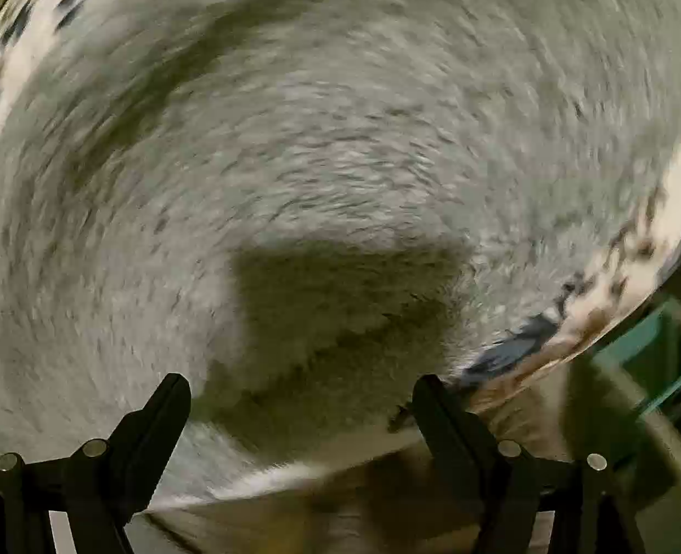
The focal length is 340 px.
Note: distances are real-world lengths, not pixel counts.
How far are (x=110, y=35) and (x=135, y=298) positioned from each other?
0.311 feet

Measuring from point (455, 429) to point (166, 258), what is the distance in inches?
3.86

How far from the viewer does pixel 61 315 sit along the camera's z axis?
0.358 ft

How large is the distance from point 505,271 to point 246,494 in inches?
5.79

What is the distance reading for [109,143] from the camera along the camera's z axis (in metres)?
0.09

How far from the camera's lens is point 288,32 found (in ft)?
0.24

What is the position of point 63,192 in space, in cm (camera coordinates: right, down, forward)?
(-10.2, -3.3, 9.2)

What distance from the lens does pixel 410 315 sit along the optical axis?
104 millimetres

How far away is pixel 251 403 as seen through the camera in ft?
0.37

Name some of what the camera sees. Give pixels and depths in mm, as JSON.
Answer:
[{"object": "pants", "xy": [303, 135], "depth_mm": 84}]

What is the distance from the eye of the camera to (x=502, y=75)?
0.248ft

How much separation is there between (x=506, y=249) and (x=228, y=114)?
0.298ft

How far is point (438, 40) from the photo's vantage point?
0.07 m

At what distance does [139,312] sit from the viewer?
102 millimetres

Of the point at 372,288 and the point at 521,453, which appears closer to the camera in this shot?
the point at 521,453

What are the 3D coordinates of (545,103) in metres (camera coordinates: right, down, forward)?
(0.062, -0.051, 0.077)

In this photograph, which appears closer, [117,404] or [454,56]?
[454,56]
